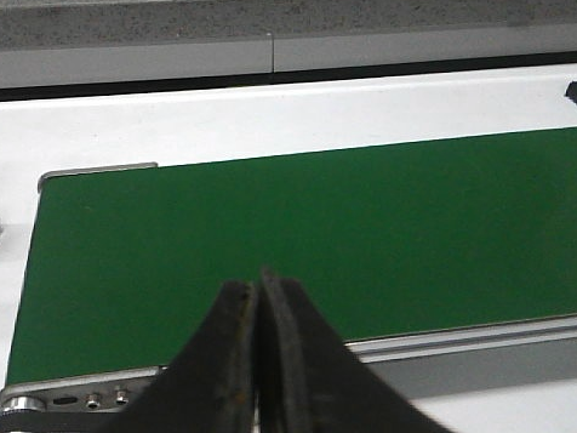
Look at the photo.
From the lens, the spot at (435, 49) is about 59.7 cm away.
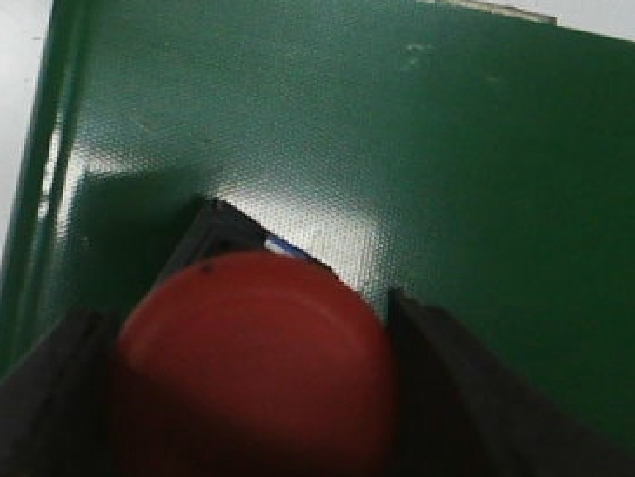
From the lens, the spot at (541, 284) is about 19.9 cm away.
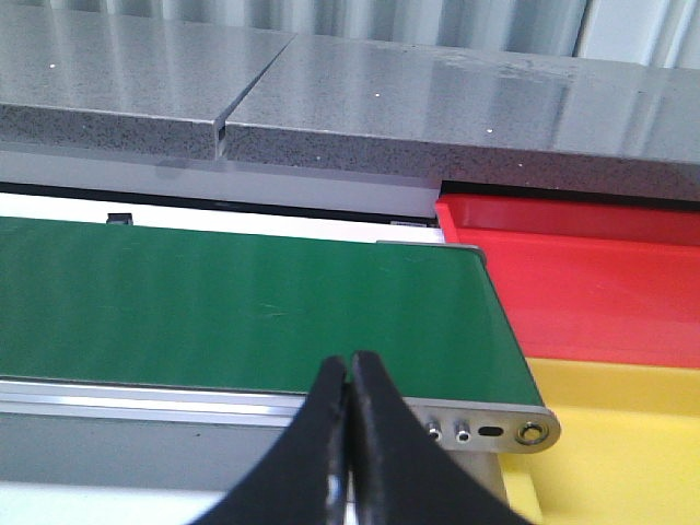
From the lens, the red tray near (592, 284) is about 48.3 cm away.
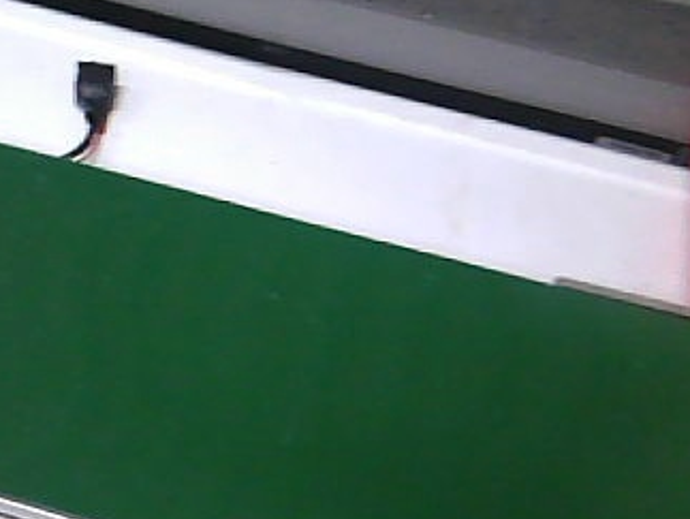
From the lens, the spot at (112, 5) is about 59.1 cm away.
